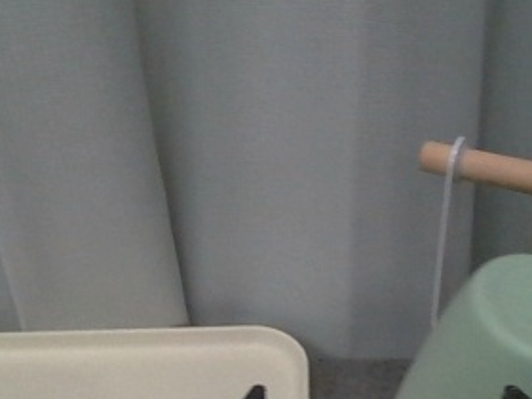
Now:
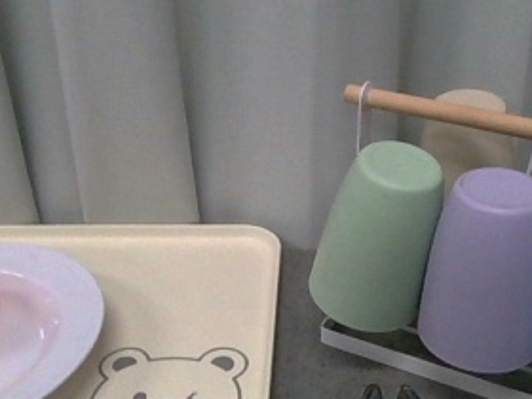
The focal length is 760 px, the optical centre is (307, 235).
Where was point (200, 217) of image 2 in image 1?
[188, 314]
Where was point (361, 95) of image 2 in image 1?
[452, 161]
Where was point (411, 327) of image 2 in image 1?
out of view
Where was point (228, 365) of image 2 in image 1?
out of view
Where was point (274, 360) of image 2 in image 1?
out of view
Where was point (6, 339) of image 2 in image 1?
out of view
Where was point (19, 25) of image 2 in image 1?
out of view
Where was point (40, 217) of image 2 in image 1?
out of view
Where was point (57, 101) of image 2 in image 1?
out of view
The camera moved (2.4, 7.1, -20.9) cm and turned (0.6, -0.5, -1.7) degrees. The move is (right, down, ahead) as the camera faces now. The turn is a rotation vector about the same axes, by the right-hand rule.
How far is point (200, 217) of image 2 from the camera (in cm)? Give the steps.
Match in image 1: (188, 314)
Lens distortion: small
With the camera's turn undone = (188, 314) rotated by (-0.6, 0.5, 1.7) degrees = (192, 318)
Parallax in y = 318 - 217 = 101 px
Pixels from centre = 318 - 235 = 83 px
Depth = (focal length * move down - pixels from centre * move ahead) / parallax = (760 * 7.1 - 83 * (-20.9)) / 101 = (5396 - (-1734.7)) / 101 = 7130.7 / 101 = 70.6 cm
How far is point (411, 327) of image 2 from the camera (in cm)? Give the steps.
Match in image 1: out of view, so can't triangulate
Depth ~ 54.0 cm
